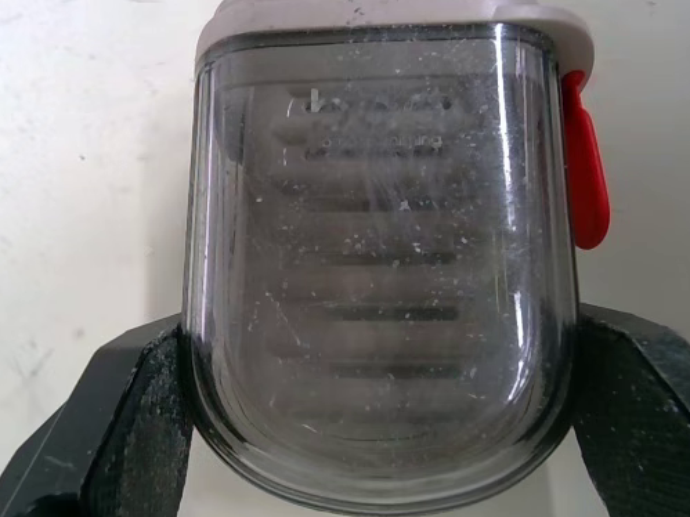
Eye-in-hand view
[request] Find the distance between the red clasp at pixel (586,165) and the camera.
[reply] ~9.3 cm
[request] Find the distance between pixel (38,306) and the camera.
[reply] ~14.1 cm
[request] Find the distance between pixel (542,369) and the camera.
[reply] ~7.9 cm
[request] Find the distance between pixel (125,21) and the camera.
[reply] ~16.8 cm
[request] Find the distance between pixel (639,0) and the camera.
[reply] ~13.4 cm
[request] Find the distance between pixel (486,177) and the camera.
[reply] ~8.5 cm
